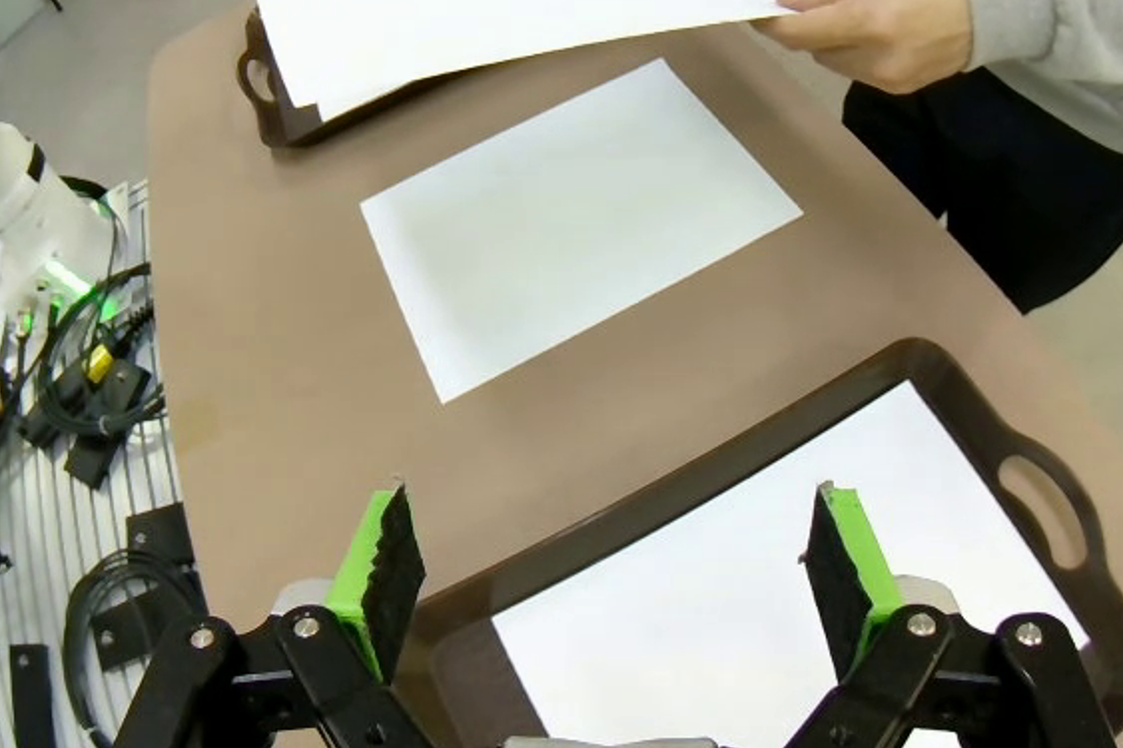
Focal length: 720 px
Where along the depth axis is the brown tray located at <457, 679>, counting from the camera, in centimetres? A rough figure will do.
about 37 centimetres
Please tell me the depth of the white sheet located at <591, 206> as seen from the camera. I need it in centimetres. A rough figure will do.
about 55 centimetres
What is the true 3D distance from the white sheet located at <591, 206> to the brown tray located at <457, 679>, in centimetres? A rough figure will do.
about 35 centimetres
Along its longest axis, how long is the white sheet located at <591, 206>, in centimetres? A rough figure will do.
about 29 centimetres
